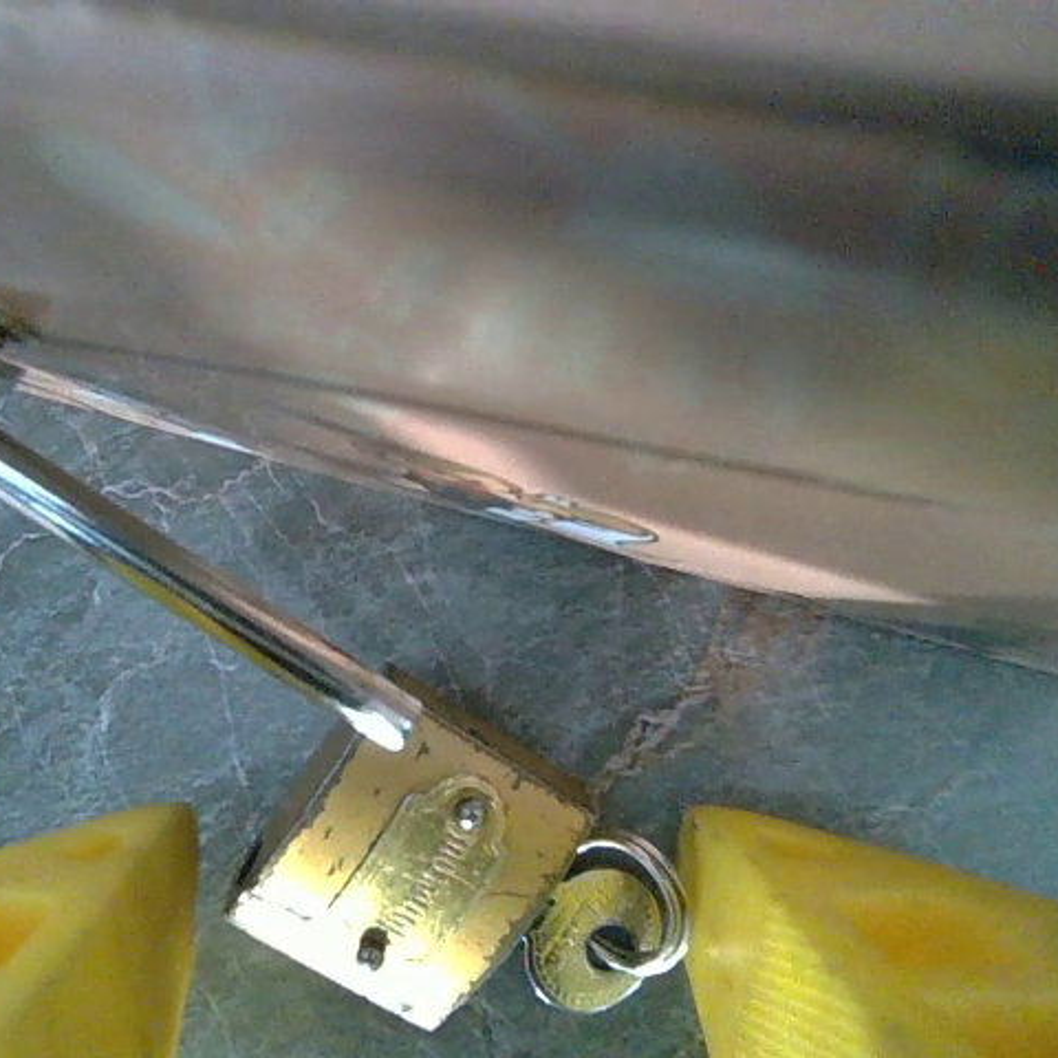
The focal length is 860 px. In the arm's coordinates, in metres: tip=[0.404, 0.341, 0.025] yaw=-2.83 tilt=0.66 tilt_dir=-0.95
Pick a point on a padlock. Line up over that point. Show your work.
Padlock: pixel (402, 869)
Where the gripper would land: (442, 845)
Error right in the image ≈ -0.001 m
Error up in the image ≈ -0.001 m
Image right, in the arm's axes = (cos(yaw), sin(yaw)) = (cos(-2.83), sin(-2.83)) = (-0.952, -0.307)
Image up, in the arm's axes = (-sin(yaw), cos(yaw)) = (0.307, -0.952)
Move = error right × image right + error up × image up = -0.001 × (-0.952, -0.307) + (-0.001) × (0.307, -0.952) = (0.001, 0.001) m
Goal = tip + move = (0.404, 0.341) + (0.001, 0.001) = (0.405, 0.342) m
Length of the move = √(0.001² + 0.001²) = 0.001 m
Lined up before the move (within 0.02 m)? 0.001 < 0.02, so yes
